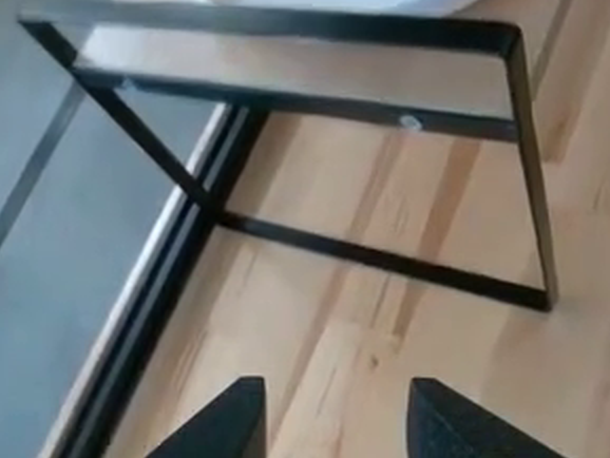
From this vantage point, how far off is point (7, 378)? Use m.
Estimated at 1.53m.
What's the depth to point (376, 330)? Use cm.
35cm from the camera.
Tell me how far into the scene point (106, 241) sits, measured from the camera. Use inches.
It's 64in away.
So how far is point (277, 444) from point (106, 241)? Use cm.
135cm
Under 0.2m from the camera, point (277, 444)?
No.
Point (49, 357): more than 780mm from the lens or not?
Yes.
